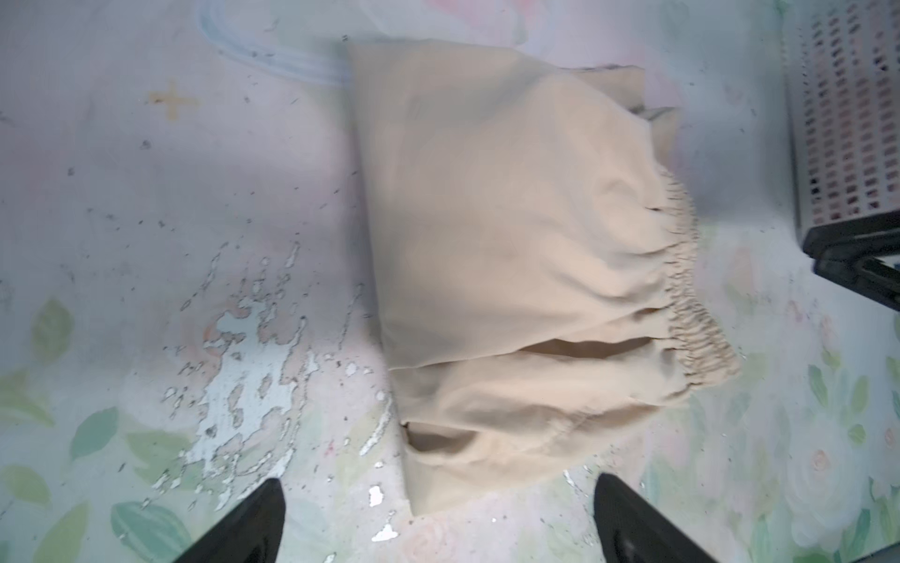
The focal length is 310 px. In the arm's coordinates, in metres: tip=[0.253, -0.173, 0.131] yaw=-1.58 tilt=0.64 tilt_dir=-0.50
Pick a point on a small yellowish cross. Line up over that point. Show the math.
Small yellowish cross: at (172, 100)
Spot straight below the gripper: (374, 406)
Offset right in the picture ≈ -0.119 m
Offset up in the picture ≈ 0.172 m
Picture right, in the arm's axes = (cos(yaw), sin(yaw)) = (cos(-1.58), sin(-1.58)) = (-0.009, -1.000)
Picture up, in the arm's axes = (-sin(yaw), cos(yaw)) = (1.000, -0.009)
Move = offset right * picture right + offset up * picture up = -0.119 * (-0.009, -1.000) + 0.172 * (1.000, -0.009) = (0.173, 0.117) m
New position = tip + move = (0.253, -0.173) + (0.173, 0.117) = (0.426, -0.056) m
Distance to move = sqrt(0.173^2 + 0.117^2) = 0.209 m
Lined up already (within 0.02 m)? 0.209 >= 0.02, so no
